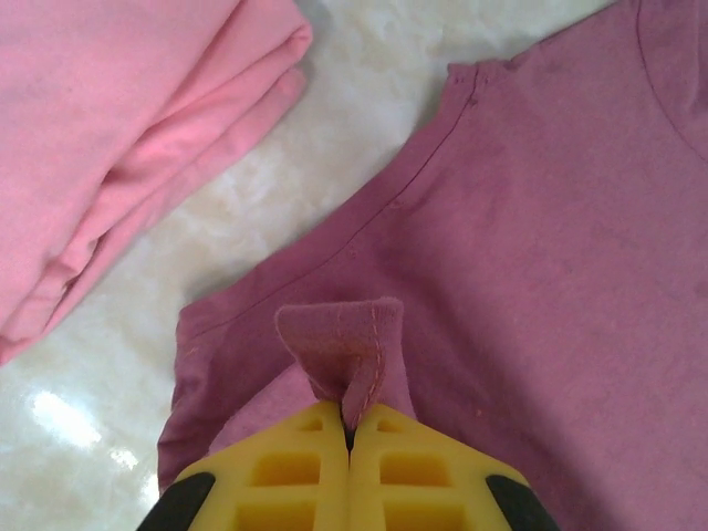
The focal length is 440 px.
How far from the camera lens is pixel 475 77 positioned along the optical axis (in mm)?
233

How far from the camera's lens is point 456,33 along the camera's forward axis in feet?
0.752

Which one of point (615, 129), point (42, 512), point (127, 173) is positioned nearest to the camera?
point (127, 173)

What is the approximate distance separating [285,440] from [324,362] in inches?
0.73

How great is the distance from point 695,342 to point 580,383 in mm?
85

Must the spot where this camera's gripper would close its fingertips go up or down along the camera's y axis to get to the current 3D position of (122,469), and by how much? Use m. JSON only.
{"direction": "down", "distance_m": 0.064}

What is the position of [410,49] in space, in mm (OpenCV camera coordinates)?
(33, -114, 225)

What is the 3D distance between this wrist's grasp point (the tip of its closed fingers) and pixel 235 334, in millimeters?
128

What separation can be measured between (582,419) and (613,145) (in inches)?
6.44

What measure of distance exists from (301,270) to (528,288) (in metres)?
0.129

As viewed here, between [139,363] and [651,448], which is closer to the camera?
[139,363]

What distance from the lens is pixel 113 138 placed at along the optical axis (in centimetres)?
16.7

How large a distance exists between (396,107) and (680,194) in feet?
0.610

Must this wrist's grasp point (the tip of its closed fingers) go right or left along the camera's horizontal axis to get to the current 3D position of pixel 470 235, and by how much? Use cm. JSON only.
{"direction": "right", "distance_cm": 6.7}

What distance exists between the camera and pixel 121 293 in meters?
0.205

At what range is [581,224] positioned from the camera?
0.251 metres

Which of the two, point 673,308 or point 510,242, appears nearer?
point 510,242

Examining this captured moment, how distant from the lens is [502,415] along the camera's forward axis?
0.247 m

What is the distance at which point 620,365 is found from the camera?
26.2cm

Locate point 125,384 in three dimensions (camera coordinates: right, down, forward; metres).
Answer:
(-0.107, 0.056, 0.209)

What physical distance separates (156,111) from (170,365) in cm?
11.8

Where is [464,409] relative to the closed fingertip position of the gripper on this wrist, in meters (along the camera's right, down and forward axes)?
(0.065, 0.044, 0.149)

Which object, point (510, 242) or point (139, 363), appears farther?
point (510, 242)

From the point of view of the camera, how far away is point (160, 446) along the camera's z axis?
0.199 metres

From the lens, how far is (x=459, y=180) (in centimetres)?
23.5

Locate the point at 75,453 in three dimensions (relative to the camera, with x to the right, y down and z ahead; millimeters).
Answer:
(-130, 88, 206)

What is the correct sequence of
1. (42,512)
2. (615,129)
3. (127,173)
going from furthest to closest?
(615,129)
(42,512)
(127,173)
